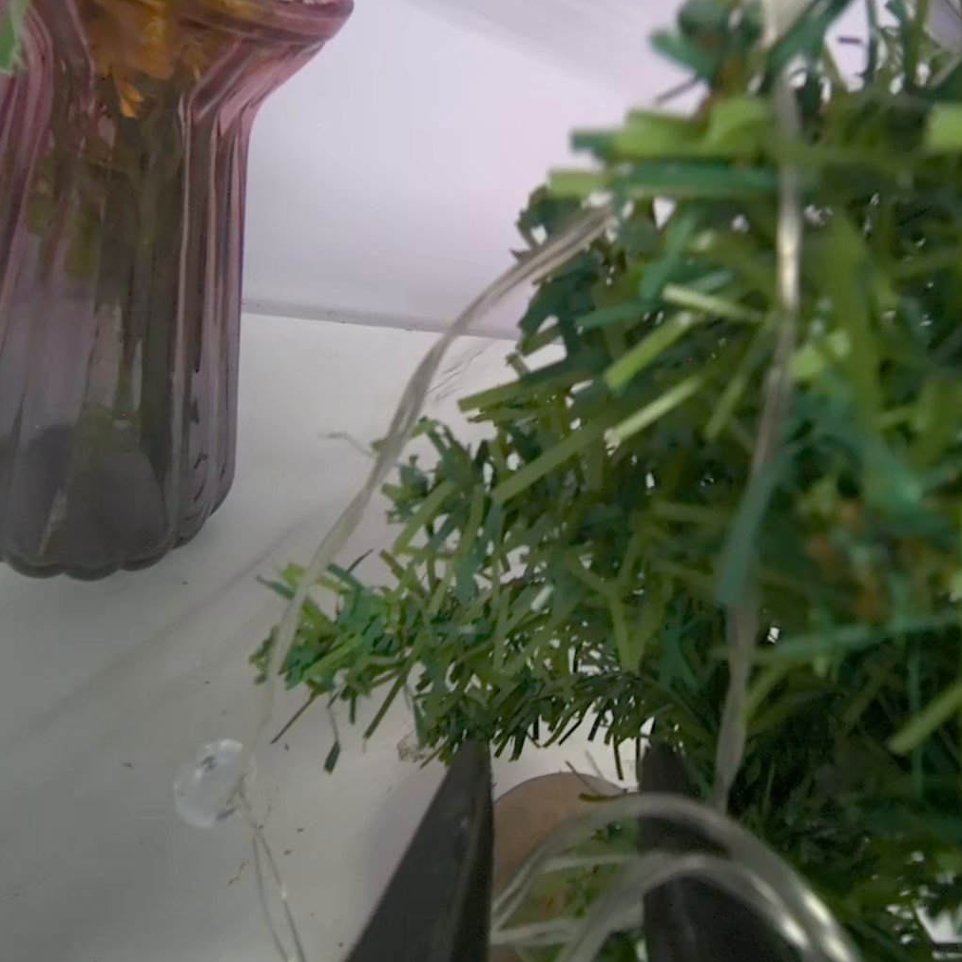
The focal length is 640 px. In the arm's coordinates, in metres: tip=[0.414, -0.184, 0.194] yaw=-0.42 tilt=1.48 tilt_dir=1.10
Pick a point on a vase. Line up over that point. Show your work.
Vase: pixel (94, 299)
Spot straight below the gripper: below the image
Gap right in the image ≈ -0.135 m
Gap up in the image ≈ 0.127 m
Image right, in the arm's axes = (cos(yaw), sin(yaw)) = (cos(-0.42), sin(-0.42)) = (0.913, -0.408)
Image up, in the arm's axes = (-sin(yaw), cos(yaw)) = (0.408, 0.913)
Move = gap right × image right + gap up × image up = -0.135 × (0.913, -0.408) + 0.127 × (0.408, 0.913) = (-0.071, 0.171) m
Goal = tip + move = (0.414, -0.184) + (-0.071, 0.171) = (0.343, -0.013) m
Length of the move = √((-0.071)² + 0.171²) = 0.185 m
Already lined up (within 0.02 m)? 0.185 ≥ 0.02, so no
